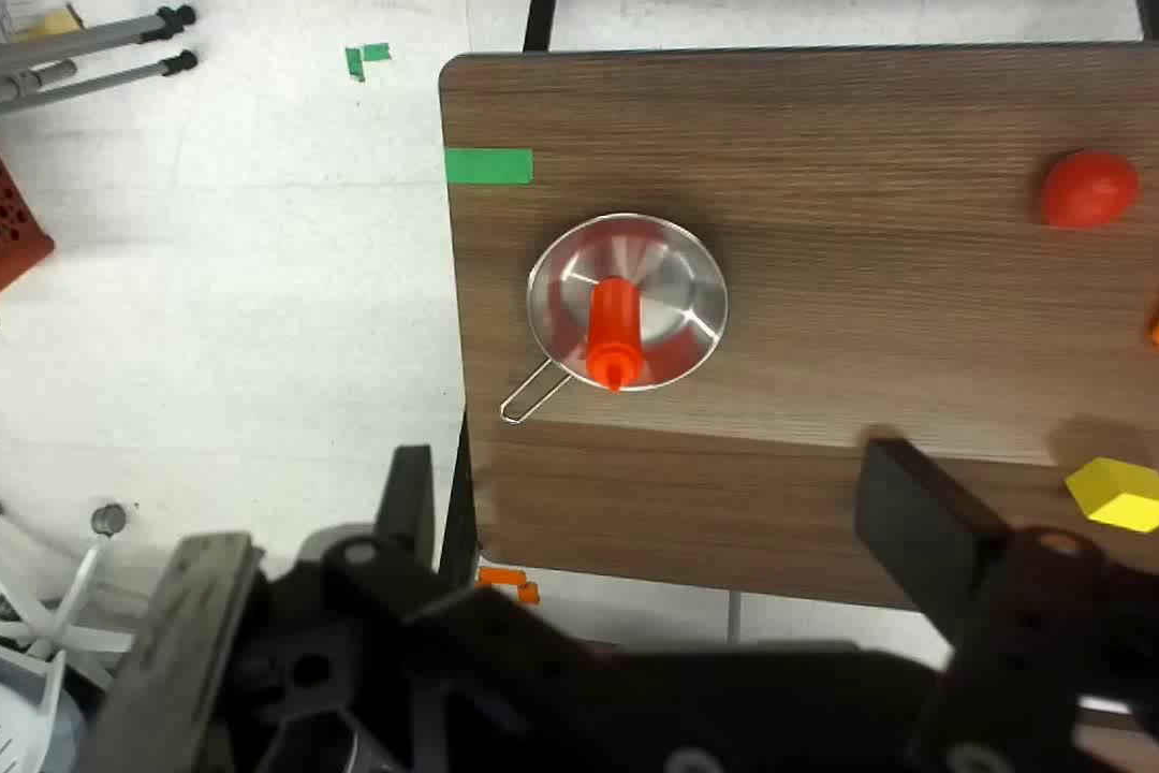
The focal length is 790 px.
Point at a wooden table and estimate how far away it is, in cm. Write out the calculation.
Pixel: (820, 354)
Edges: (461, 333), (1150, 322)
Apparent size = √((1150 − 461)² + (333 − 322)²) = 689 px
True size ≈ 45.9 cm
Distance from the camera = focal length × true size ÷ apparent size = 790 × 45.9 ÷ 689 = 52.6 cm
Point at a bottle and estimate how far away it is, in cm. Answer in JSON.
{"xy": [614, 329], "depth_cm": 50.1}
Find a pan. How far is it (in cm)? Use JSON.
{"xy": [675, 285], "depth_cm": 54.8}
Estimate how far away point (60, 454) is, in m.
1.867
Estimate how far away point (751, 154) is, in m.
0.495
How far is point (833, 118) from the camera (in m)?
0.474
